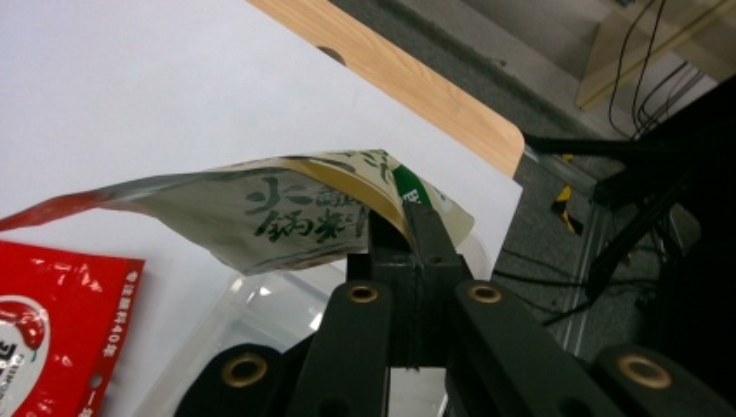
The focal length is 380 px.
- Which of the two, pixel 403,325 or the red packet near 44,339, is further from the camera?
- The red packet near 44,339
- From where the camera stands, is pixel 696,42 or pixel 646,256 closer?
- Pixel 696,42
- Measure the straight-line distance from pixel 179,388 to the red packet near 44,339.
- 9.0 centimetres
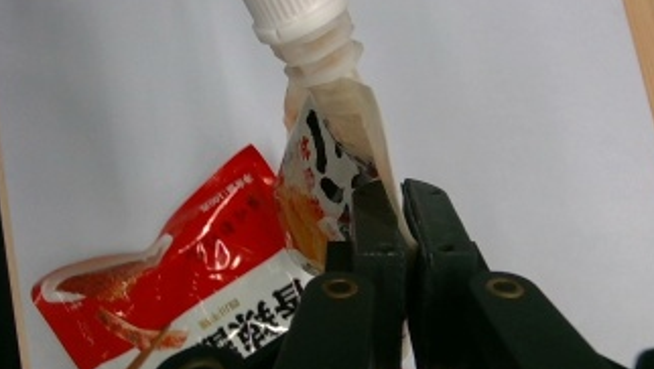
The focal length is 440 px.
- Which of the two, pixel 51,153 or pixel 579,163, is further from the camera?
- Pixel 579,163
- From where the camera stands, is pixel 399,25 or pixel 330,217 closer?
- Pixel 330,217
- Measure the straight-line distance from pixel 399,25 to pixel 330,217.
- 23.9 centimetres
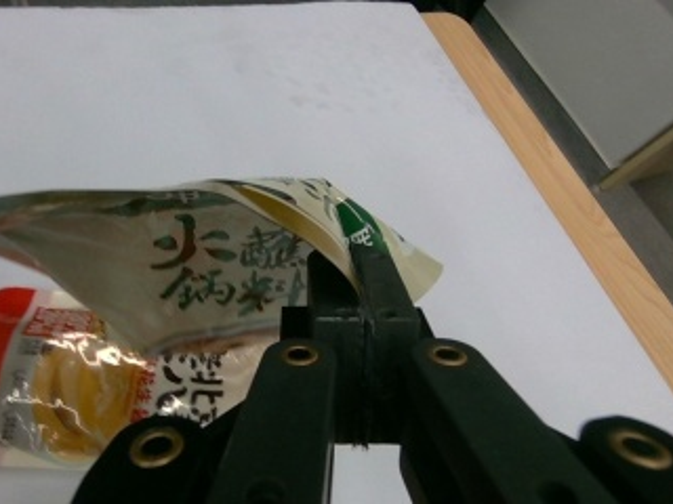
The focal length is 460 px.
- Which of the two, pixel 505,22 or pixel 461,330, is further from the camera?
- Pixel 505,22
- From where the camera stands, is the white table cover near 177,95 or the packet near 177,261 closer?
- The packet
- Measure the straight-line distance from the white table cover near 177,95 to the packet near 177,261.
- 25.5 centimetres
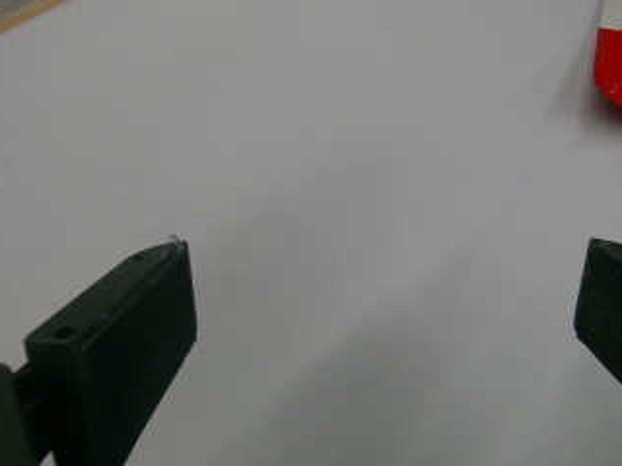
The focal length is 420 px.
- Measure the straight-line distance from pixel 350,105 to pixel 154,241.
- 11.4 centimetres
